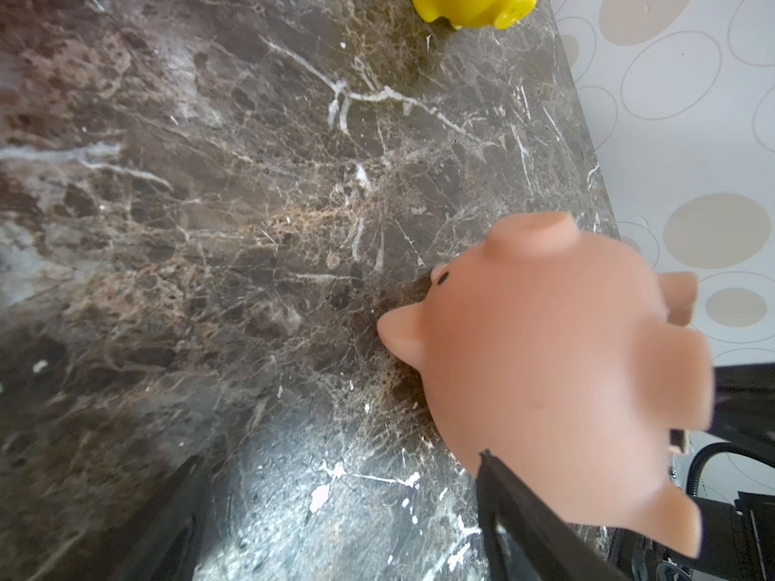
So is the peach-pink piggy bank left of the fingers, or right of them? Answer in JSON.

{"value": "right"}

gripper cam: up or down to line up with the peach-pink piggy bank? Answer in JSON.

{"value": "up"}

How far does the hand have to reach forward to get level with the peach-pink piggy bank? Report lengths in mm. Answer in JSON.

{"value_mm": 23}

